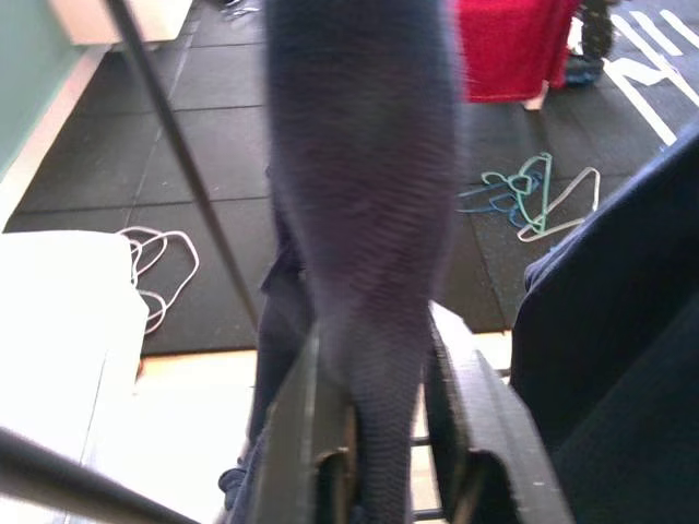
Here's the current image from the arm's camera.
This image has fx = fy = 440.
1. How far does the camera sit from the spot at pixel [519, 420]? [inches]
The depth is 2.7 in.
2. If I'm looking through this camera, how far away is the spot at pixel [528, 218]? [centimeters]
119.8 cm, roughly.
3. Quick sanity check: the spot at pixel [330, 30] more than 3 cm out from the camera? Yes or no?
yes
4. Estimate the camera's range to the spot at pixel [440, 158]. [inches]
It's roughly 2.4 in from the lens.
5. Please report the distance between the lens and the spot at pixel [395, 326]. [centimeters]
That's 6.4 cm.
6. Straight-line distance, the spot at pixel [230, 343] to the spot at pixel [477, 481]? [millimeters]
It's about 963 mm.
